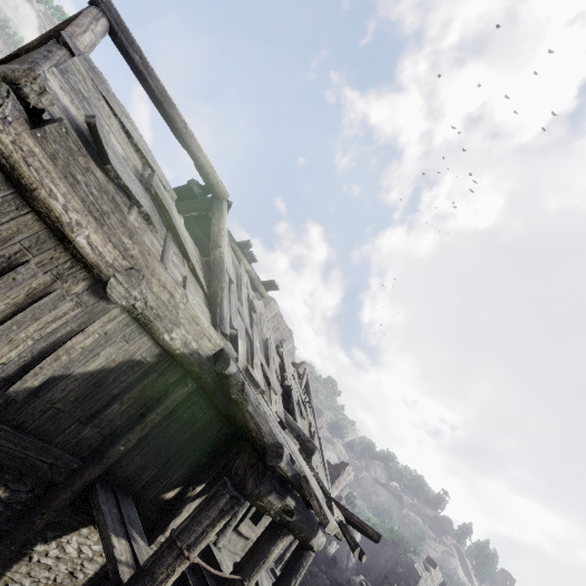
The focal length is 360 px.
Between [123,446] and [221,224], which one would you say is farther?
[221,224]

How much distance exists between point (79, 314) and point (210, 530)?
3.39 meters

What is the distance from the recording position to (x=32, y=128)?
12.4ft

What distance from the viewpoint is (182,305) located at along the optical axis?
5881mm

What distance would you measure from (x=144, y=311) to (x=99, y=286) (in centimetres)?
72

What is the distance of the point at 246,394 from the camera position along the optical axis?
6073 mm

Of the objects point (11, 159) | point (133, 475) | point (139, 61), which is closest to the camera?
point (11, 159)

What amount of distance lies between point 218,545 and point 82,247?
8.34 m

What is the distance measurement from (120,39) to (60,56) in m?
3.64

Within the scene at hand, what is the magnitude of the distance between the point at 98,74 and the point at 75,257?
10.4ft

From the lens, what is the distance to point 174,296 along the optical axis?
226 inches

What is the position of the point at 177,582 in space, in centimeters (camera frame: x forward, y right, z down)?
(822, -264, 657)

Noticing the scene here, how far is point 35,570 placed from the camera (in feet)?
19.0

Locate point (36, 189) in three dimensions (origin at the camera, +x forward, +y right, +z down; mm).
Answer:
(3892, -2841, -1137)

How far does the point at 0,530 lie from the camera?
5.17 m

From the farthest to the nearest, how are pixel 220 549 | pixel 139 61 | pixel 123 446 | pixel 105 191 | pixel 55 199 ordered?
1. pixel 220 549
2. pixel 139 61
3. pixel 123 446
4. pixel 105 191
5. pixel 55 199

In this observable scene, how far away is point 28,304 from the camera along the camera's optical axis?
14.3 feet

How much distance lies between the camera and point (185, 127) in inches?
353

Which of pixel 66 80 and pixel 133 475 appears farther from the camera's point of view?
pixel 133 475

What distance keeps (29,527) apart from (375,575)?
35.8m

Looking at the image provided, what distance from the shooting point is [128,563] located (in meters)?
5.11

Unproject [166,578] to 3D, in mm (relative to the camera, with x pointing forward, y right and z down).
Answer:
(4545, -1603, 3592)

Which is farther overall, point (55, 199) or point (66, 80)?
point (66, 80)
